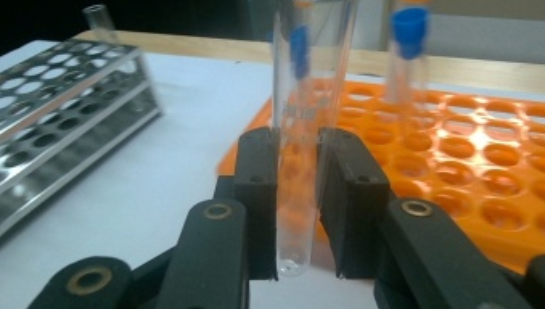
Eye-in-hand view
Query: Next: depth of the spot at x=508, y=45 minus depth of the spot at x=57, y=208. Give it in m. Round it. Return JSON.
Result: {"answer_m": 1.32}
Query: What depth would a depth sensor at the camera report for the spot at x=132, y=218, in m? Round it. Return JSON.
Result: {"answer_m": 0.26}
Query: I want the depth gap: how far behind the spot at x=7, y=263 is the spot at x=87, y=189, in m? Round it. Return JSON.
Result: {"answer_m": 0.05}
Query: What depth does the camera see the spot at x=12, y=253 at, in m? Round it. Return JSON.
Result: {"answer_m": 0.24}
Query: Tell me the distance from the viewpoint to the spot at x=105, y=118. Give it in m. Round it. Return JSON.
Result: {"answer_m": 0.31}
